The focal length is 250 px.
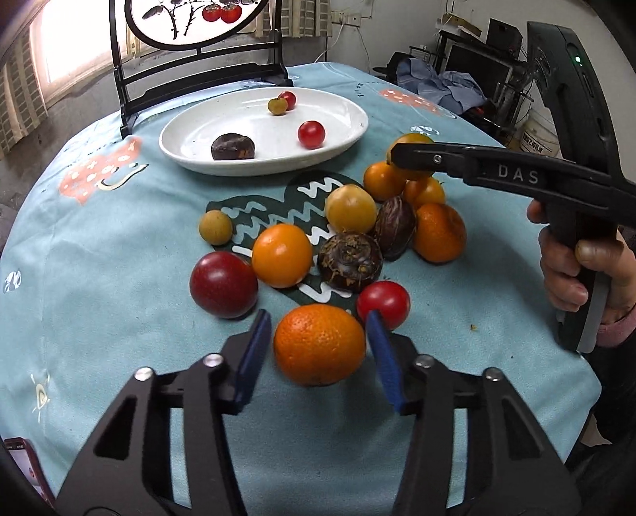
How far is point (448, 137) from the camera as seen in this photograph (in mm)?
318

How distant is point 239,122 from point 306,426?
1.156 ft

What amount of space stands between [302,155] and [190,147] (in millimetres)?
163

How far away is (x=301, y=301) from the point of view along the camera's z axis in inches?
5.95

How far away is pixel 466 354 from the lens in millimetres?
129

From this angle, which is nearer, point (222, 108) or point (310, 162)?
point (310, 162)

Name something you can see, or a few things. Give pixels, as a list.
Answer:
- desk [99, 278]
- white plate [350, 131]

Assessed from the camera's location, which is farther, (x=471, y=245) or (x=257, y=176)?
(x=257, y=176)

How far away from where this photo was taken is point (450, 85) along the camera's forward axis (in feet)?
2.980

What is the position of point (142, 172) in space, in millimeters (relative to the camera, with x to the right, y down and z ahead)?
(-210, -95, 226)

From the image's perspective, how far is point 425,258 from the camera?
0.169 metres

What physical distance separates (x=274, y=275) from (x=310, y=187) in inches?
4.37

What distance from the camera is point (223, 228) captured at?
0.539 feet

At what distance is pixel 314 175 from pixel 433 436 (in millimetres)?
228

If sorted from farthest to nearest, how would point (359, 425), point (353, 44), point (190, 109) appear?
point (353, 44) → point (190, 109) → point (359, 425)

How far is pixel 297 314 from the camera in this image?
0.351 feet

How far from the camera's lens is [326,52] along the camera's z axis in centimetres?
93.6

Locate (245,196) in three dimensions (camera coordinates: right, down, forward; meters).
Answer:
(-0.063, -0.048, 0.205)
